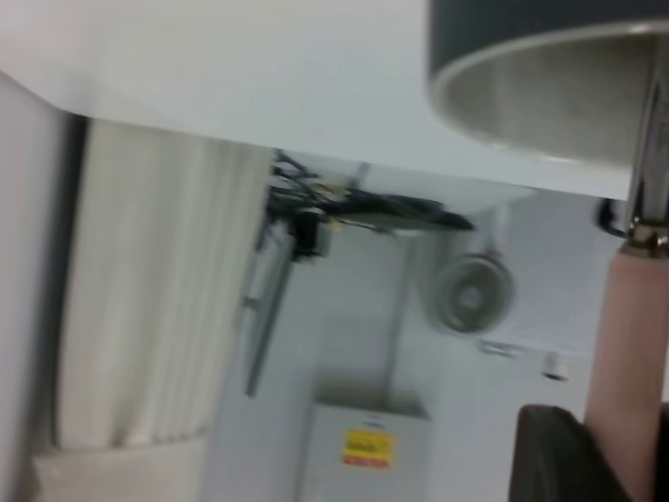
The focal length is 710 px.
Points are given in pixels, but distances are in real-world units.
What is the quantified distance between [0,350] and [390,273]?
2.389 metres

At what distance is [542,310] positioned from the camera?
274.4cm

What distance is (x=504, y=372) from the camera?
296.9 cm

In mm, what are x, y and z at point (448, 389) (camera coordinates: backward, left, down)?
(-2996, -476, 581)

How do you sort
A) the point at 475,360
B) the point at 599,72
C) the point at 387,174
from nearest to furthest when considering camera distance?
1. the point at 599,72
2. the point at 387,174
3. the point at 475,360

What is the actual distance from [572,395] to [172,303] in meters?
2.568

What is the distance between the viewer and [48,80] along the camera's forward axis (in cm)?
54.0

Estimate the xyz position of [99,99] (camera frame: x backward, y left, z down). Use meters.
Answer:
(-0.577, 0.189, -0.122)

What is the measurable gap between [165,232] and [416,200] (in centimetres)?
86.0

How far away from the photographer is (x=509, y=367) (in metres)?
2.965

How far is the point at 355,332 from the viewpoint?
9.843 ft

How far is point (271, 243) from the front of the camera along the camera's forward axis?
2.063 m

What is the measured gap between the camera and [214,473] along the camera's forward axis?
3.069 meters

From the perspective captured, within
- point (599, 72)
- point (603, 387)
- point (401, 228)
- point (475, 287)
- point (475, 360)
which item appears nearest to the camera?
point (603, 387)

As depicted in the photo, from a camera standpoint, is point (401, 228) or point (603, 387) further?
point (401, 228)

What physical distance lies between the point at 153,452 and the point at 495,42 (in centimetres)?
71.0

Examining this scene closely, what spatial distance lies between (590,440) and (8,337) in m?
0.635

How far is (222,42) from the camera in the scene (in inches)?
15.00

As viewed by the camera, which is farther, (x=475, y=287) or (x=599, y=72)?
(x=475, y=287)

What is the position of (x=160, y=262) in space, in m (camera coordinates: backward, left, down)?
(-0.701, 0.171, 0.012)

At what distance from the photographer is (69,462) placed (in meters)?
0.707

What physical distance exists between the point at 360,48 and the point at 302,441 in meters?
2.846

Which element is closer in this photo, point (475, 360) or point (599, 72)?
point (599, 72)
